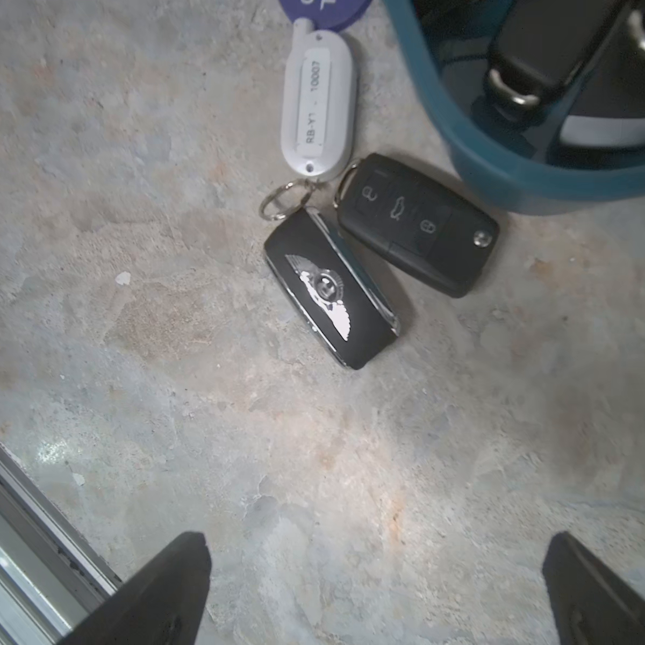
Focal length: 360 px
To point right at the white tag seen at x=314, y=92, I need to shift one inch to the left and four inches up.
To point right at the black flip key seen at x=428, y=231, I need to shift one inch to the right and two inches up.
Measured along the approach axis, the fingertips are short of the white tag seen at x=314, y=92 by five inches.
